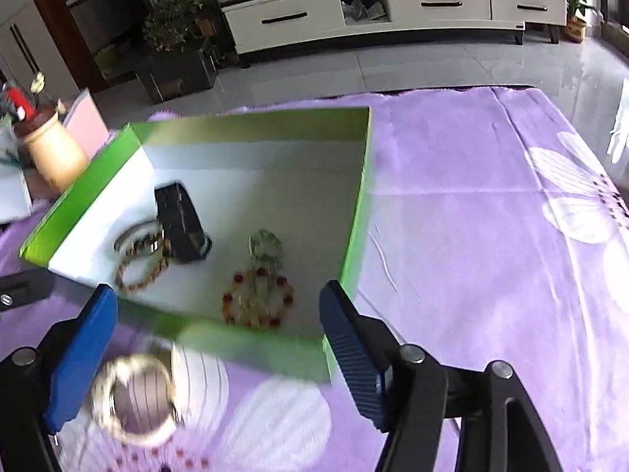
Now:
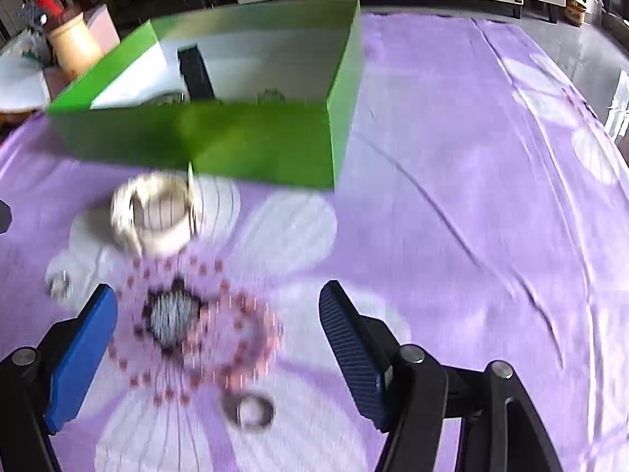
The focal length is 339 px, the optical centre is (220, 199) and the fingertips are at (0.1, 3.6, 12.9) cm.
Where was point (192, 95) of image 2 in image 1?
[173, 249]
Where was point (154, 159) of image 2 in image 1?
[135, 322]
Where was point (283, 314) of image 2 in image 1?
out of view
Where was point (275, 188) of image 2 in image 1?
[266, 374]
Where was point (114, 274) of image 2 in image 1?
[103, 449]
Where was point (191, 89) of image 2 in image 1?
[172, 241]
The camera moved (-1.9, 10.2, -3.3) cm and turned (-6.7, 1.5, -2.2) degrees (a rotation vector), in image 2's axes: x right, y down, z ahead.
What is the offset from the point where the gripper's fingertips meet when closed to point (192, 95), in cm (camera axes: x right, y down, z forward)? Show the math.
In image 1: (173, 249)
Lens distortion: small
With the camera's turn undone = (173, 249) rotated by (6.7, -1.5, 2.2) degrees = (163, 207)
Disparity in y = 207 − 95 = 112 px
Pixels from centre = 207 − 199 = 8 px
Depth = (focal length × move down − pixels from centre × move ahead) / disparity = (339 × 10.2 − 8 × (-3.3)) / 112 = (3457.8 − (-26.4)) / 112 = 3484.2 / 112 = 31.1 cm
Right of the camera ≈ -2.7 cm
Down from the camera ≈ -9.9 cm
Offset = (right, down, depth) − fingertips = (-2.7, -9.9, 31.1) − (0.1, 3.6, 12.9) = (-2.8, -13.5, 18.2) cm
Between the fingers? no
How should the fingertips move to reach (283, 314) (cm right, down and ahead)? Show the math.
In image 1: out of view, so can't triangulate
Depth ≈ 18.4 cm
Right of the camera ≈ 3.6 cm
Down from the camera ≈ 6.6 cm
Offset = (right, down, depth) − fingertips = (3.6, 6.6, 18.4) − (0.1, 3.6, 12.9) = (3.5, 3.0, 5.5) cm
Between the fingers? no
